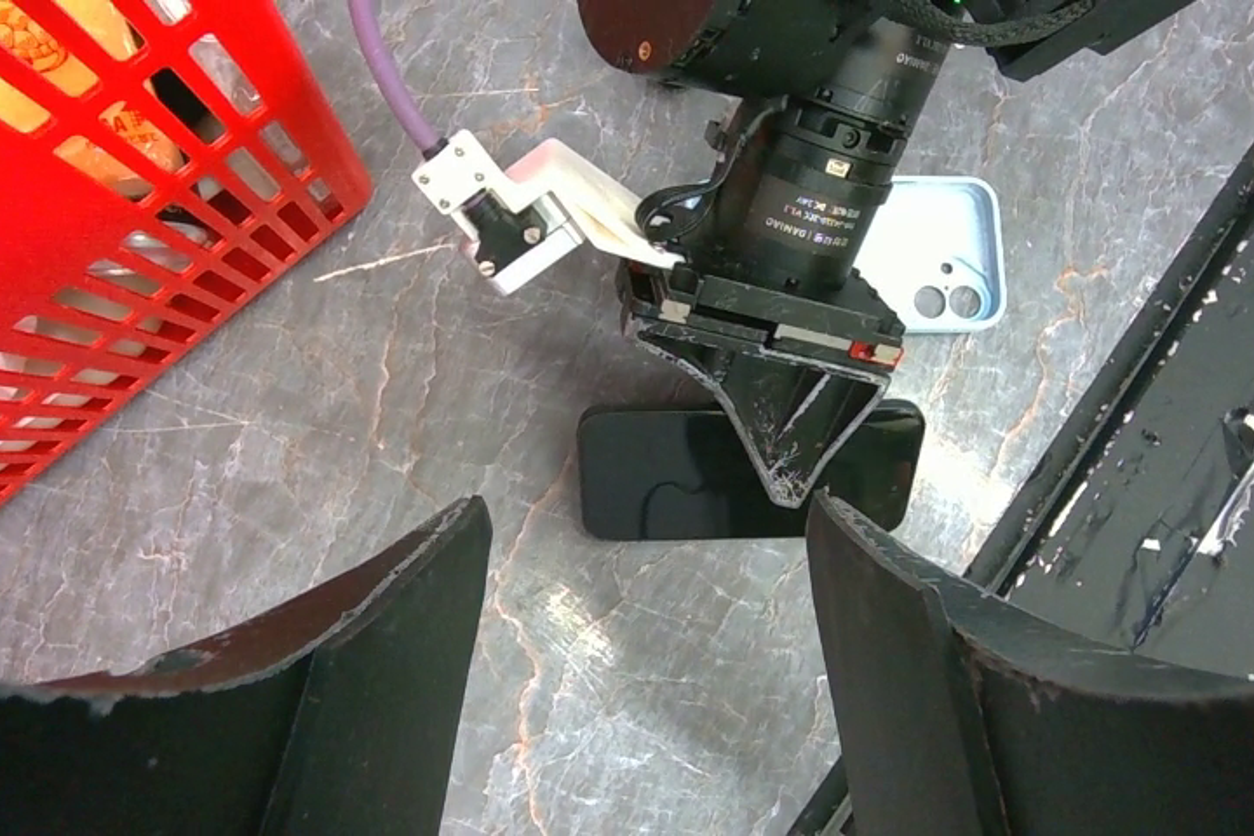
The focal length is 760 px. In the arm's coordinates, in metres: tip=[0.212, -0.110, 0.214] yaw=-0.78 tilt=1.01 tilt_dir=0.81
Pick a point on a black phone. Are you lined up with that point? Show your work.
Black phone: pixel (669, 479)
Where the gripper would land if lowered vertically: (662, 515)
Gap right in the image ≈ 0.003 m
Gap up in the image ≈ 0.016 m
Image right, in the arm's axes = (cos(yaw), sin(yaw)) = (cos(-0.78), sin(-0.78)) = (0.711, -0.703)
Image up, in the arm's axes = (-sin(yaw), cos(yaw)) = (0.703, 0.711)
Move = gap right × image right + gap up × image up = 0.003 × (0.711, -0.703) + 0.016 × (0.703, 0.711) = (0.013, 0.009) m
New position = tip + move = (0.212, -0.110) + (0.013, 0.009) = (0.225, -0.101) m
Length of the move = √(0.013² + 0.009²) = 0.016 m
Lined up (within 0.02 m)? 0.016 < 0.02, so yes
